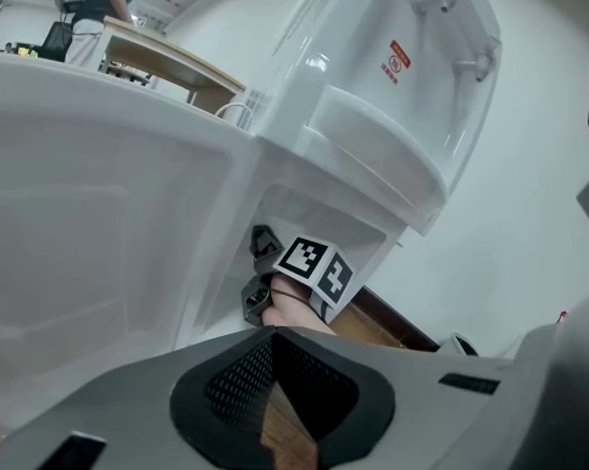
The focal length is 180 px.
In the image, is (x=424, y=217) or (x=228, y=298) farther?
(x=228, y=298)

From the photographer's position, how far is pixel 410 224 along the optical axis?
229 millimetres

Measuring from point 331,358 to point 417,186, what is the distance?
6.89 inches

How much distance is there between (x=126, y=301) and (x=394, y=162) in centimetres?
27.3

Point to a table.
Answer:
(179, 57)

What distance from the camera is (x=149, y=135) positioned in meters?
0.066

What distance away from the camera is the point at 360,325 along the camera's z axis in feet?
2.292

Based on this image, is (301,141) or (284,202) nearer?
(301,141)

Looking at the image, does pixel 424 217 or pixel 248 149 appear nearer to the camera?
pixel 248 149

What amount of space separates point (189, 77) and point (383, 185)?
54.10 inches

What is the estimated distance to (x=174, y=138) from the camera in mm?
76

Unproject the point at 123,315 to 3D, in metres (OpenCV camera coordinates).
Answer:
(-0.173, 0.084, 0.135)

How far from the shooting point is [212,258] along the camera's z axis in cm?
16.6

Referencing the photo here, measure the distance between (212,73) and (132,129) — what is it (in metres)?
1.079

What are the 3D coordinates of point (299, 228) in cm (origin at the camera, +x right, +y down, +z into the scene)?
(1.1, -1.5, 41.7)

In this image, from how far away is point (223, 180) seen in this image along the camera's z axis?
12.5 centimetres

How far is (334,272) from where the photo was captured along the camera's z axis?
0.221 meters

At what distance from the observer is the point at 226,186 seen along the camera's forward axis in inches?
5.13
